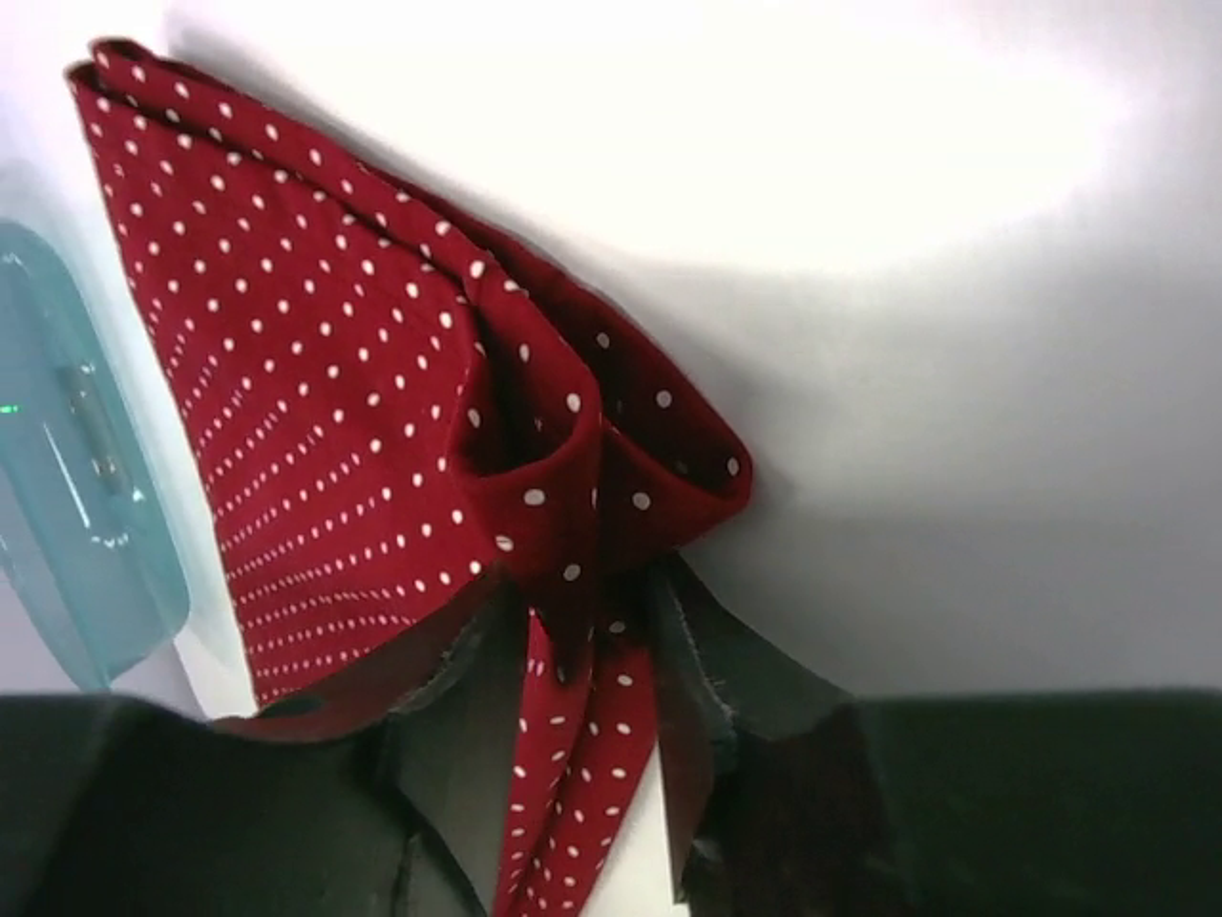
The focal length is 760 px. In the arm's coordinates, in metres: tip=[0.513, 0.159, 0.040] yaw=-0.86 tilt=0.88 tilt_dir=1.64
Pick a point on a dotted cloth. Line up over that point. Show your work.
Dotted cloth: at (413, 409)
Going straight down, the gripper lands at: (606, 552)
Error right in the image ≈ -0.051 m
Error up in the image ≈ 0.022 m
Image right, in the arm's axes = (cos(yaw), sin(yaw)) = (cos(-0.86), sin(-0.86)) = (0.652, -0.758)
Image up, in the arm's axes = (-sin(yaw), cos(yaw)) = (0.758, 0.652)
Move = error right × image right + error up × image up = -0.051 × (0.652, -0.758) + 0.022 × (0.758, 0.652) = (-0.017, 0.053) m
Goal = tip + move = (0.513, 0.159) + (-0.017, 0.053) = (0.496, 0.212) m
Distance to move = √((-0.017)² + 0.053²) = 0.056 m
Lined up before moving (within 0.02 m)? 0.056 ≥ 0.02, so no
